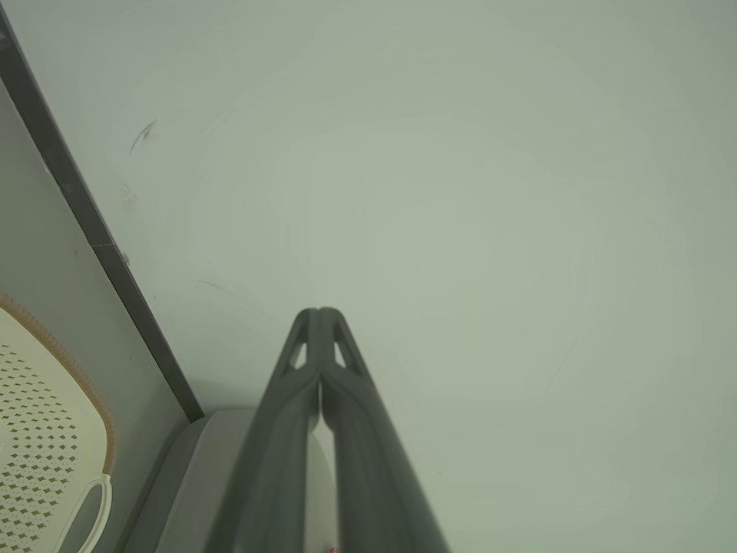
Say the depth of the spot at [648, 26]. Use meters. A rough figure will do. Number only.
0.38
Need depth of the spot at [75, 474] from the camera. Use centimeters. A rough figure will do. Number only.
38
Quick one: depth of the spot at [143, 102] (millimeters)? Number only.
435
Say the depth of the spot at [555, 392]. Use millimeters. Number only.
694
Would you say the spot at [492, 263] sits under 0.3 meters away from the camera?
no
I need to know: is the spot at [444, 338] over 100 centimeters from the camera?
no
